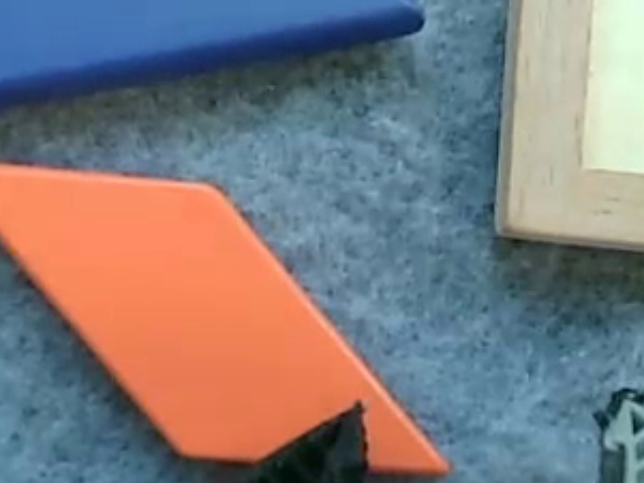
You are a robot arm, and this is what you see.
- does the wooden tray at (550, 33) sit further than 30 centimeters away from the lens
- No.
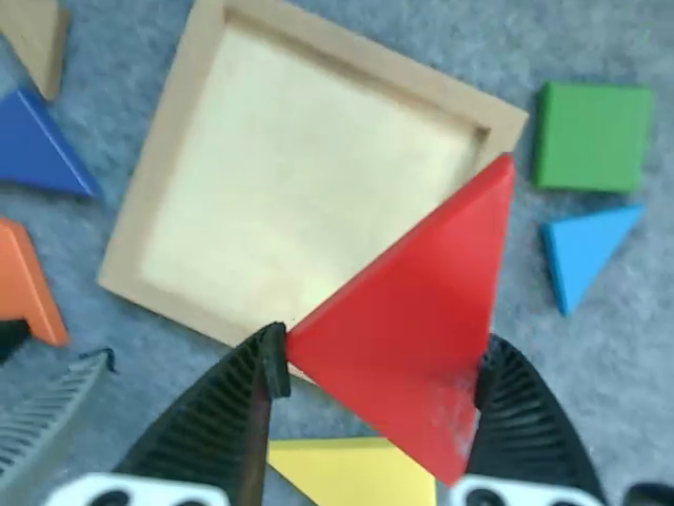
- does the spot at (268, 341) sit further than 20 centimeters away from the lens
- No.
